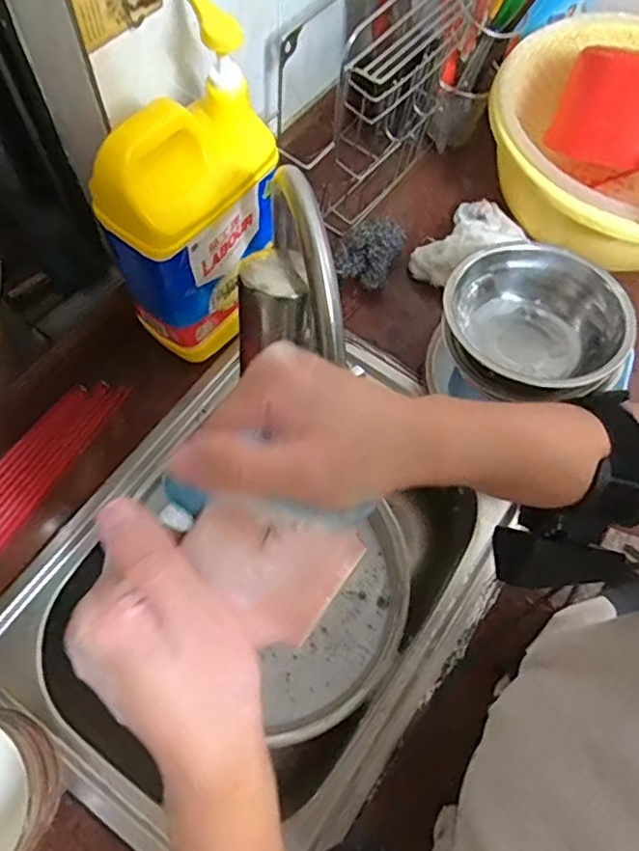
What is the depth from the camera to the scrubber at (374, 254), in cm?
68.3
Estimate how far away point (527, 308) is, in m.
0.488
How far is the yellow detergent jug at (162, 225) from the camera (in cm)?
52.4
